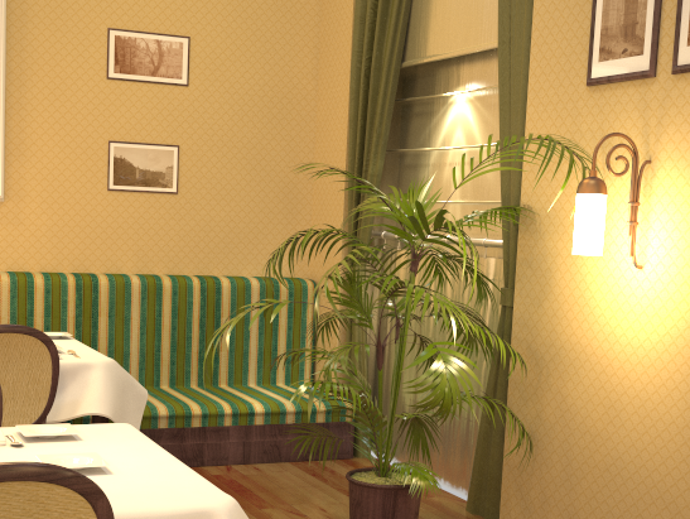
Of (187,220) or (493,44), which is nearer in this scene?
(493,44)

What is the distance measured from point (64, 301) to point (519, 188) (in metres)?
2.77

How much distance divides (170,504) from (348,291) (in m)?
2.43

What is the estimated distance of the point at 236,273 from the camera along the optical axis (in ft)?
23.3

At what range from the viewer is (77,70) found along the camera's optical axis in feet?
21.6

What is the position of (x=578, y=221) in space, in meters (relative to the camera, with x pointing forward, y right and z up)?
(4.26, 0.88, 0.14)

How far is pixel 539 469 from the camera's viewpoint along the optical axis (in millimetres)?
4960

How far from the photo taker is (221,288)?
22.5ft

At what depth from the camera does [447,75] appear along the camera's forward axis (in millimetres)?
6259

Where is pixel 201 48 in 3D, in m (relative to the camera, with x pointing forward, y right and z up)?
(6.91, -0.88, 1.28)

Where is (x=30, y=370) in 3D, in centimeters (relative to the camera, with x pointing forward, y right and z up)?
(441, -126, -44)

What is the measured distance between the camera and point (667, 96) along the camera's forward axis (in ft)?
14.2

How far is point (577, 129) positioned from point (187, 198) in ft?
9.43

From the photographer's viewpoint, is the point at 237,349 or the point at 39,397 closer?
the point at 39,397

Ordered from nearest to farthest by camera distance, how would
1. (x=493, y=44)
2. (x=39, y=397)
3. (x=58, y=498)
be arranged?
1. (x=58, y=498)
2. (x=39, y=397)
3. (x=493, y=44)

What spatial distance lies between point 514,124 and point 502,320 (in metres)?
0.91

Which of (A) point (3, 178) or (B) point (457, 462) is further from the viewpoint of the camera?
(A) point (3, 178)

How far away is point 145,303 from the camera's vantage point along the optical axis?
665 centimetres

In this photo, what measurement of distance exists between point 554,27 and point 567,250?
0.98 m

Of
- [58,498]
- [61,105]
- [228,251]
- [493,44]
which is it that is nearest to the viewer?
[58,498]

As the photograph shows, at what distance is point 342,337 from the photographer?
272 inches

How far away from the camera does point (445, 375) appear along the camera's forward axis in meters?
4.60

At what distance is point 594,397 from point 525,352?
52 cm
